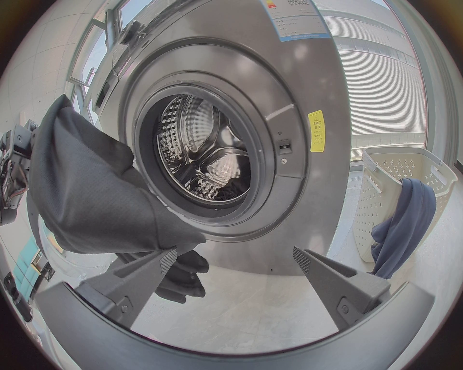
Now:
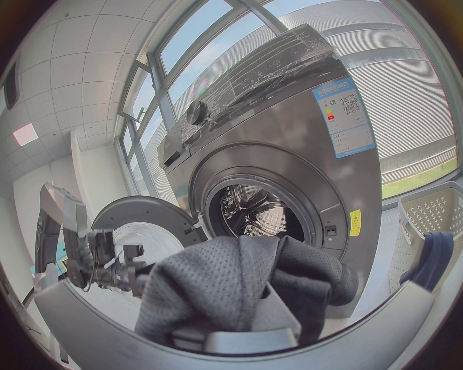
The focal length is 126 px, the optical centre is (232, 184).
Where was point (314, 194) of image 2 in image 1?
[257, 91]
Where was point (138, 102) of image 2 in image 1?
[88, 64]
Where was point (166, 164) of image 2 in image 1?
[98, 104]
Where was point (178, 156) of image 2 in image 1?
[107, 88]
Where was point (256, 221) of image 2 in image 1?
[207, 174]
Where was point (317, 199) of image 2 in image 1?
[262, 101]
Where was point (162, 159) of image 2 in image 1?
[95, 99]
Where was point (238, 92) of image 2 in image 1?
[173, 0]
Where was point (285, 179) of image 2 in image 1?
[218, 77]
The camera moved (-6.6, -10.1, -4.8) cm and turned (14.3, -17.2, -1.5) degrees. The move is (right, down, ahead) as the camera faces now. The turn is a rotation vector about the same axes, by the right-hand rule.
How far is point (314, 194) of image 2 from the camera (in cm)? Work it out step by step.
Same point in image 1: (257, 91)
Lens distortion: too large to triangulate
Estimated depth ≈ 19.6 cm
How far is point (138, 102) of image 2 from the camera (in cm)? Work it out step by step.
Same point in image 1: (88, 64)
Lens distortion: too large to triangulate
Estimated depth ≈ 186.2 cm
